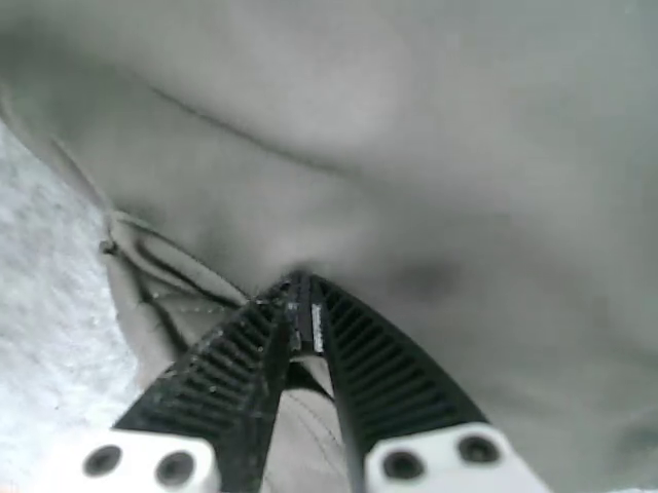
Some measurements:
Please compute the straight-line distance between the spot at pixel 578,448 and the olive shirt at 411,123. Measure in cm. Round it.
about 11 centimetres
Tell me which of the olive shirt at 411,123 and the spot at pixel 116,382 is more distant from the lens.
the spot at pixel 116,382
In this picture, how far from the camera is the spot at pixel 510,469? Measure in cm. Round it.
about 7 centimetres
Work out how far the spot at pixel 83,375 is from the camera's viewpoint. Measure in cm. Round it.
about 17 centimetres
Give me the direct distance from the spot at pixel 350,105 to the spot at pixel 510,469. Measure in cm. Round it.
about 8 centimetres
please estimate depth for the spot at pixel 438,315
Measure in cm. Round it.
about 13 centimetres
